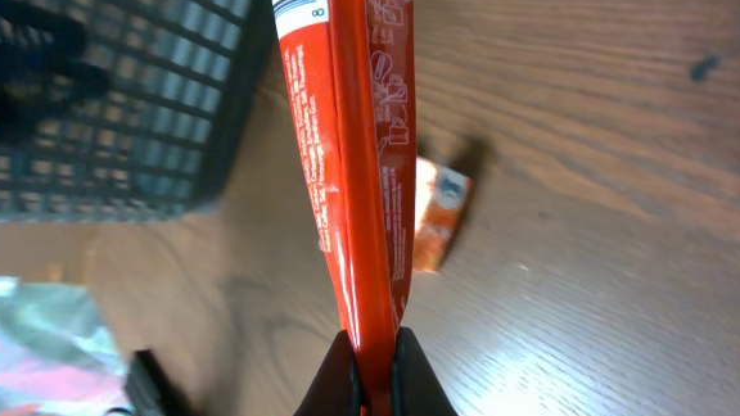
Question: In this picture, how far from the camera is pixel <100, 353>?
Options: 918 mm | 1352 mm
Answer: 918 mm

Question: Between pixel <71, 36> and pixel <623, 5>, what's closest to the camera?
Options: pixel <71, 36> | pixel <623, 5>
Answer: pixel <623, 5>

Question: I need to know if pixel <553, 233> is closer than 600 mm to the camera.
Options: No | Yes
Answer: Yes

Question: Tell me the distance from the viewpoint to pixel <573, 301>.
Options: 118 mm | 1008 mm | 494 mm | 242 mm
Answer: 242 mm

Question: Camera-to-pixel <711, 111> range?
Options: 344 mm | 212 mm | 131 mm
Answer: 212 mm

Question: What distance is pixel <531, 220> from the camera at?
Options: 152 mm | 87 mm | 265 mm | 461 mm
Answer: 265 mm

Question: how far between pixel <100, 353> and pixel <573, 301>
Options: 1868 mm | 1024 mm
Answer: 1024 mm

